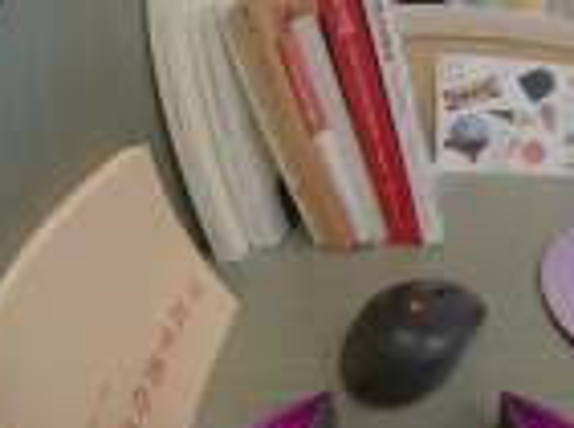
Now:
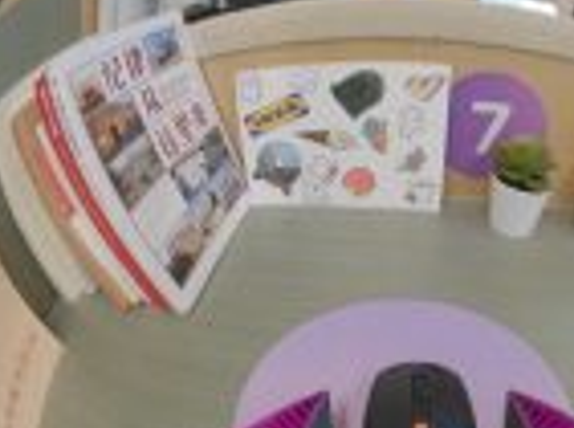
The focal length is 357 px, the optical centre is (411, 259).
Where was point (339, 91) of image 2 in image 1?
[524, 81]
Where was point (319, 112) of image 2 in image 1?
[508, 95]
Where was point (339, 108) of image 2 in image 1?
[523, 94]
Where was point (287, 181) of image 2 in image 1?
[474, 150]
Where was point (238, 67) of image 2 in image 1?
[439, 49]
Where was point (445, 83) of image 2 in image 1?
out of view
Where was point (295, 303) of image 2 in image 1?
[533, 229]
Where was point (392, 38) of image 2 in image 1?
[560, 48]
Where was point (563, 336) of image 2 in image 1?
out of view
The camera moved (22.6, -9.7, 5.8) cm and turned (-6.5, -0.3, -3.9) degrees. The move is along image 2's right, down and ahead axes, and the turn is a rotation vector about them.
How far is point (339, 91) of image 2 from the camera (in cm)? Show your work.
Same point in image 1: (524, 81)
Lens distortion: too large to triangulate
Estimated depth ≈ 30.4 cm
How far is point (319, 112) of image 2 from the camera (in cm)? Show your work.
Same point in image 1: (508, 95)
Lens distortion: too large to triangulate
Estimated depth ≈ 31.6 cm
